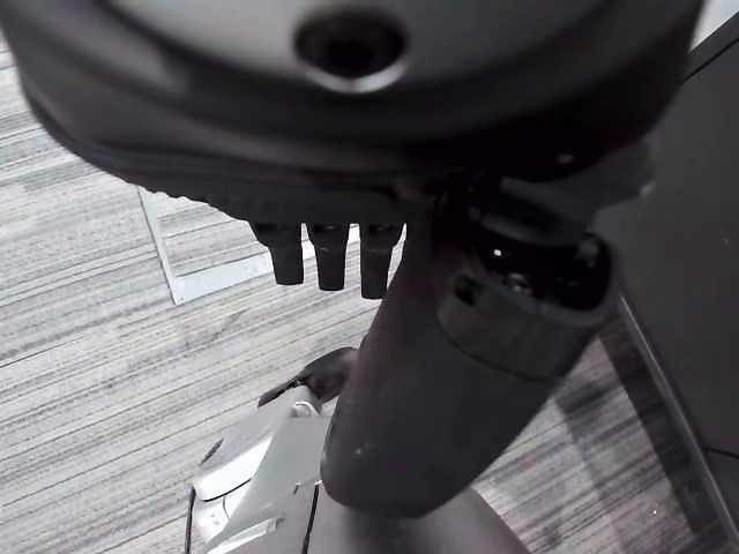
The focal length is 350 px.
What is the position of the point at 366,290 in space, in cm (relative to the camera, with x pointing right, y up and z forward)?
(-0.2, -0.1, 15.6)

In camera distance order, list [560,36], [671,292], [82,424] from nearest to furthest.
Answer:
[560,36] < [671,292] < [82,424]

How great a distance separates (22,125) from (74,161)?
0.12 m

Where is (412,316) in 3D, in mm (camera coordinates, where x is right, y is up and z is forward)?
(9, -6, 70)

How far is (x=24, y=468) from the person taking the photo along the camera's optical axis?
0.51 metres

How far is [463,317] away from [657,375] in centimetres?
55.4

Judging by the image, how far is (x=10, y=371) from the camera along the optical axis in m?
0.53

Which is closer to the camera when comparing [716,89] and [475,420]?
[475,420]

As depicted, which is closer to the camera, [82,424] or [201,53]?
[201,53]

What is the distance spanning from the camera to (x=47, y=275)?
0.56 meters

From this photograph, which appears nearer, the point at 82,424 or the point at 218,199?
the point at 218,199

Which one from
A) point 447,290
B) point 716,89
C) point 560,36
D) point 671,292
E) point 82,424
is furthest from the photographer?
point 82,424

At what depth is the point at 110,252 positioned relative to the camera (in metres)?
0.58

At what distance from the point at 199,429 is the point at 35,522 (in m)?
0.25

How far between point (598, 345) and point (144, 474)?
0.81m

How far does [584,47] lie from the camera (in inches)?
1.56

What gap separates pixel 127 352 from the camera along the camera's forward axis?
0.56 meters

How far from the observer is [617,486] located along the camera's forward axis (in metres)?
0.62

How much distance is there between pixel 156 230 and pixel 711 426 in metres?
0.84

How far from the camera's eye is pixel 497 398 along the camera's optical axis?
2.76 inches

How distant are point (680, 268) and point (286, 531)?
43.6 cm

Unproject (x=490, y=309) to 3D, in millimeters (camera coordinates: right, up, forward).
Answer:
(20, -4, 59)

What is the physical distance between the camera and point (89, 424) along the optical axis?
20.97 inches
